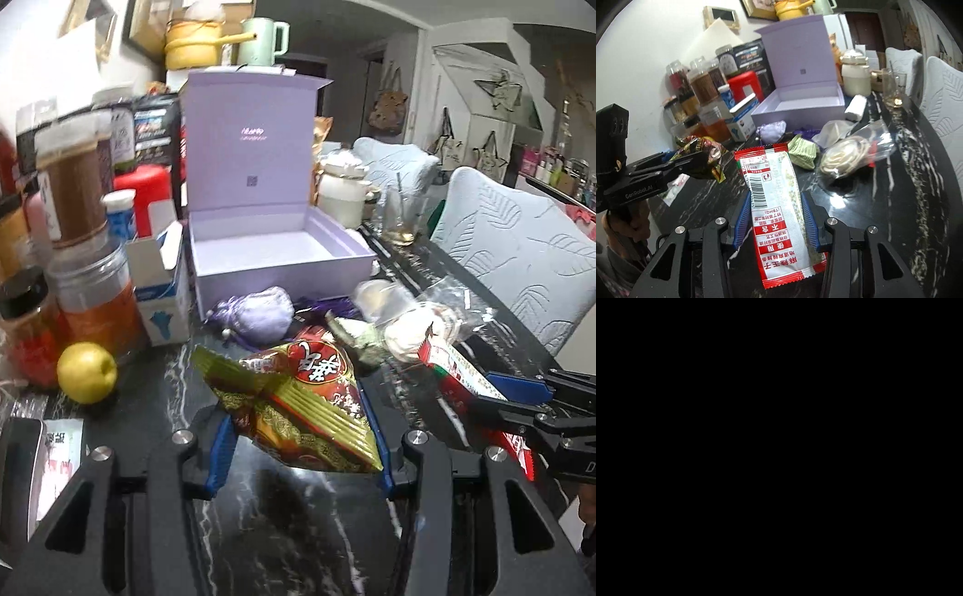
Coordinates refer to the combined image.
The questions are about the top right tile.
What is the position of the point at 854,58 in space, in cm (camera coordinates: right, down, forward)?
(22.5, -28.4, 28.9)

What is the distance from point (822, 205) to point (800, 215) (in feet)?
0.282

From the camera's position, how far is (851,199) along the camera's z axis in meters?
0.165

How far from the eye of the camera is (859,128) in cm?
27.0

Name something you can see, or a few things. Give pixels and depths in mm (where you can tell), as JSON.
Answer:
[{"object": "open lilac box", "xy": [802, 103], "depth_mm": 441}, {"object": "glass", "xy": [894, 87]}, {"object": "green packet", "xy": [802, 151], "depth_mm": 234}, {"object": "bagged white rose", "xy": [844, 154], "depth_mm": 176}, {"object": "lilac pouch", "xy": [772, 130], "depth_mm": 293}]

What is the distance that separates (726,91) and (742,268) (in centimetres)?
38.6

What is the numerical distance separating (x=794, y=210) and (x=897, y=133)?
291 mm

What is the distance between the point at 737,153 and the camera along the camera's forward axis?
139 mm

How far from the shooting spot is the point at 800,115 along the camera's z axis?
293 millimetres

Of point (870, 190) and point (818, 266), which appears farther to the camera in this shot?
point (870, 190)

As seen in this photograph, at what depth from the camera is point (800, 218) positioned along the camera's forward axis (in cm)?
10.1

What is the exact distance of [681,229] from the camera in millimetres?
61

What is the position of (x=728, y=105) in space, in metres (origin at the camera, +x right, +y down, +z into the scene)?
(-0.132, -0.138, 0.354)

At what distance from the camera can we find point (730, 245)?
0.199 feet

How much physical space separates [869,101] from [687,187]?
0.566 meters

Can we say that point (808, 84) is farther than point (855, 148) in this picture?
Yes

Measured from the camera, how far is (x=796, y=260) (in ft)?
0.279

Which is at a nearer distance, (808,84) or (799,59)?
(799,59)
